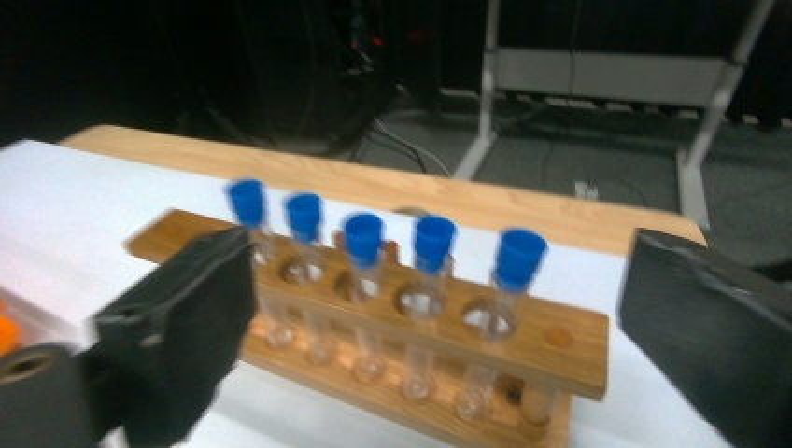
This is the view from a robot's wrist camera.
Which is farther out, the wooden tube rack at [551, 355] or the blue-capped test tube at [245, 191]?
[A] the wooden tube rack
[B] the blue-capped test tube
-> [B] the blue-capped test tube
Determine whether the blue cap at [436, 228] is narrower than 0.03 m.
[A] Yes
[B] No
-> [A] Yes
What's the z-distance of the blue cap at [436, 228] from the camera?
[A] 0.09 m
[B] 0.16 m
-> [B] 0.16 m
Measure the straight-line distance from the blue cap at [436, 228] to the wooden tube rack at [551, 355].
[A] 0.14 m
[B] 0.06 m
-> [B] 0.06 m
